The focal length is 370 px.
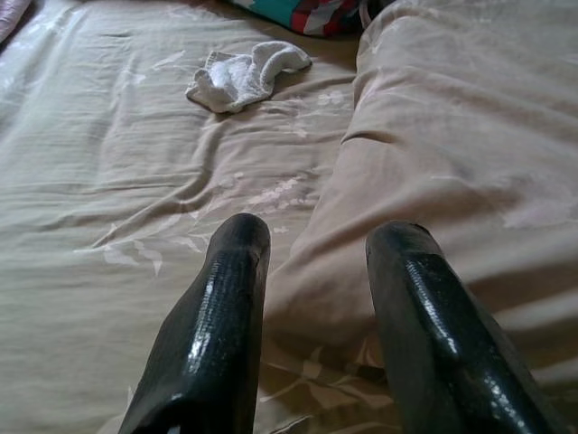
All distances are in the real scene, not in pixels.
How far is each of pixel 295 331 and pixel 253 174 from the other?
0.262 m

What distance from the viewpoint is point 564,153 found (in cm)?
29.4

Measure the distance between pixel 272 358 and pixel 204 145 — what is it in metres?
0.340

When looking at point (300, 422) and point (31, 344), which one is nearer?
point (300, 422)

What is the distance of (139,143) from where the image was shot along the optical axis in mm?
515

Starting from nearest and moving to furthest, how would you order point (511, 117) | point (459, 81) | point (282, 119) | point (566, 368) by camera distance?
point (566, 368)
point (511, 117)
point (459, 81)
point (282, 119)

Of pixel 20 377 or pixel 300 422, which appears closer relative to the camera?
pixel 300 422

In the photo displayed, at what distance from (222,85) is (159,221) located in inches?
10.05

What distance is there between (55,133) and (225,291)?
0.589m

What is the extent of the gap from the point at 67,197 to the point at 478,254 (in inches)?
17.82

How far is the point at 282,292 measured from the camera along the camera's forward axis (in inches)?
9.82

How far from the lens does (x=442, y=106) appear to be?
1.177ft

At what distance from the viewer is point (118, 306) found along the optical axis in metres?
0.342

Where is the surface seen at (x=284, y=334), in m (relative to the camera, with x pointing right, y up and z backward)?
(-0.003, -0.083, -0.251)

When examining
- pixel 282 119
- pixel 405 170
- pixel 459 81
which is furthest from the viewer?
pixel 282 119

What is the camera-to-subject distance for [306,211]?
42.4 cm

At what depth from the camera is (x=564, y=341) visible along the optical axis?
0.206 metres

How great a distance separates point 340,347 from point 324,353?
0.045 feet

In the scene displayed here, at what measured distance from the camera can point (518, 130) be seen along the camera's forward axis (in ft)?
1.053

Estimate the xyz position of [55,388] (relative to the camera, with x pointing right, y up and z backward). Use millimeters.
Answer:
(-189, -141, -292)

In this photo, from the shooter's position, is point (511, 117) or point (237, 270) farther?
point (511, 117)

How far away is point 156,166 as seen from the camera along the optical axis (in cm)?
48.1

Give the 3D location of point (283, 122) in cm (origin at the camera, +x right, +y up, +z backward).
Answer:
(-0.9, 13.8, -54.1)
